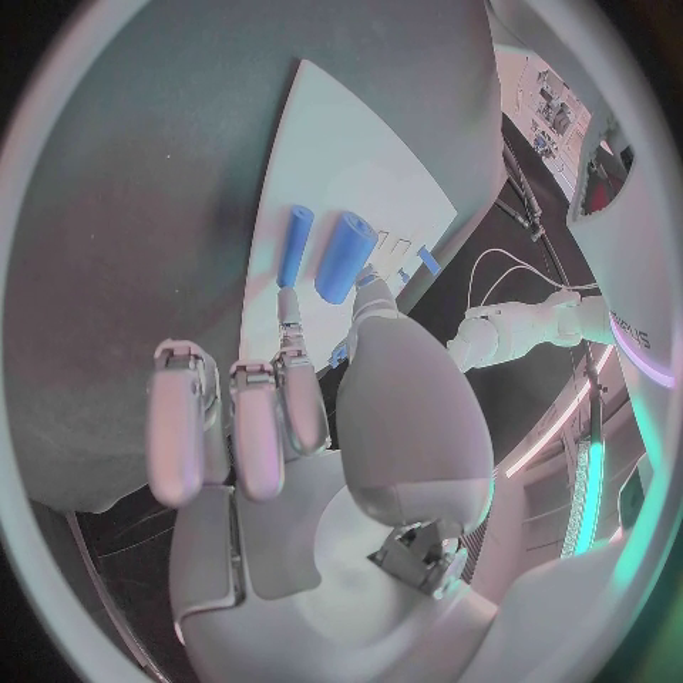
Quick sanity check: the spot at pixel (345, 253) more than 8 cm out from the camera?
Yes.

In this photo, does the spot at pixel (194, 325) lie less than 5.9 cm from the point the shot was taken from?
No.

whether the spot at pixel (300, 155) is farther from the viewer than the spot at pixel (201, 335)
No.

Estimate the camera's range to the spot at pixel (276, 286). Report lengths in centimeters.
15.4

From the camera's point of view, is the spot at pixel (474, 225) more than 20 cm away?
Yes.

How far would I have to move to get from the spot at pixel (194, 325) to the spot at pixel (300, 155) in a straight line (centimeters)?
11.6

